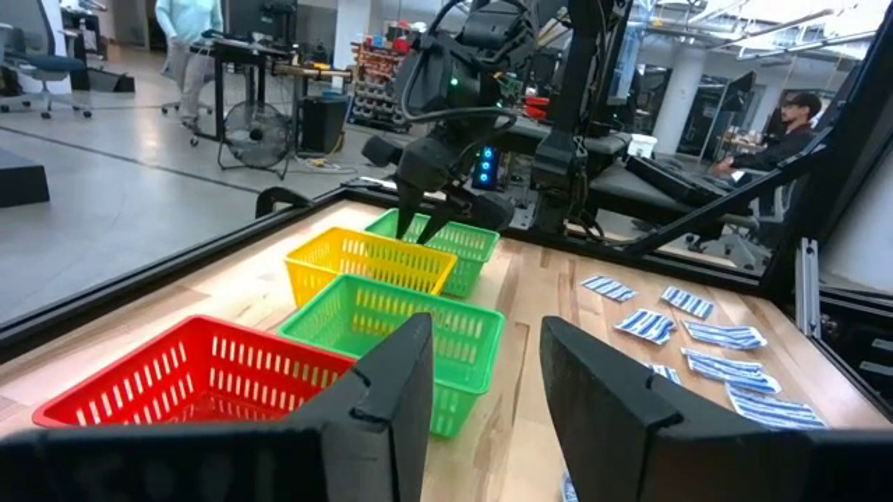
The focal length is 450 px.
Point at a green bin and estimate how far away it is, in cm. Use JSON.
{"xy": [360, 307], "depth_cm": 42.9}
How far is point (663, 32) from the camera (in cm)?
358.0
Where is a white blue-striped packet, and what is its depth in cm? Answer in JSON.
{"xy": [603, 285], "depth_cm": 65.1}
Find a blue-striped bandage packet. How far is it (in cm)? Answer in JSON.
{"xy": [779, 413], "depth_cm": 43.4}
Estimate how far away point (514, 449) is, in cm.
34.2
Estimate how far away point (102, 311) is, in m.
0.41
